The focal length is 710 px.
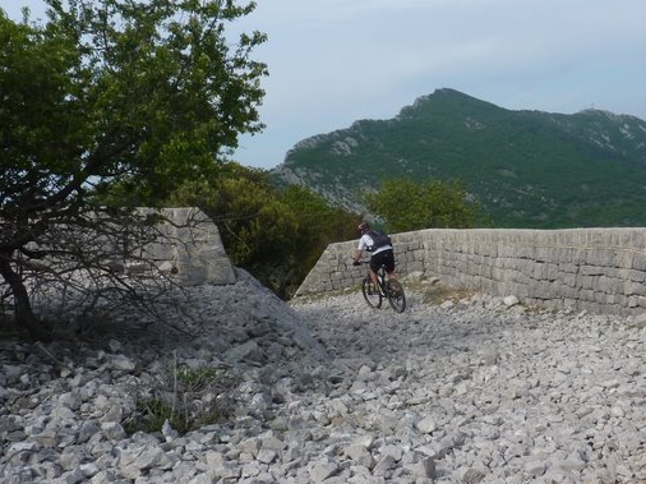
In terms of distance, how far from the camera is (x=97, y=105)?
7335 mm

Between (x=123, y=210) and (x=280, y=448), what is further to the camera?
(x=123, y=210)

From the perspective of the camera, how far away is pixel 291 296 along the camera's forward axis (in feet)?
62.4

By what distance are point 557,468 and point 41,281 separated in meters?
4.94

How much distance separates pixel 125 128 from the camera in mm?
7521

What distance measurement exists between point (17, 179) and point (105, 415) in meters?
3.01

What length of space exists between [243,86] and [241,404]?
5.34 metres

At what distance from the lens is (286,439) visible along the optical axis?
5031 mm

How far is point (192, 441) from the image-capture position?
491 cm

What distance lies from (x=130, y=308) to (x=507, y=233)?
23.5 ft

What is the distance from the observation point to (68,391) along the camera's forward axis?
5.71 metres

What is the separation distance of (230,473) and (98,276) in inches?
138

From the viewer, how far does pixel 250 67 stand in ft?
33.6

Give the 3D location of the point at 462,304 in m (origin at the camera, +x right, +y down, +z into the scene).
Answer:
(2.62, 1.17, 12.98)

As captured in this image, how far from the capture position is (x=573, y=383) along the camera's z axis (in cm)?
640

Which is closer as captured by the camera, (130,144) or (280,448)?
(280,448)

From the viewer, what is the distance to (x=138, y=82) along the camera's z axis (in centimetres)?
779

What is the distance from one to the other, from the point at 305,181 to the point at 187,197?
129ft

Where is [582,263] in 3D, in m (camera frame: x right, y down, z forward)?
(3.83, 0.32, 10.12)

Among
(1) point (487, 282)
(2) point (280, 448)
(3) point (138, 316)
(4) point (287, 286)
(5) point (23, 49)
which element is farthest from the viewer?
(4) point (287, 286)

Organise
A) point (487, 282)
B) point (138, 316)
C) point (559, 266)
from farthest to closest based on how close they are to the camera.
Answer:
point (487, 282)
point (559, 266)
point (138, 316)

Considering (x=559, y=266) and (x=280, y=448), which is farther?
(x=559, y=266)

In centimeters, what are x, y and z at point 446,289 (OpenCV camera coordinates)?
(265, 102, 1497)
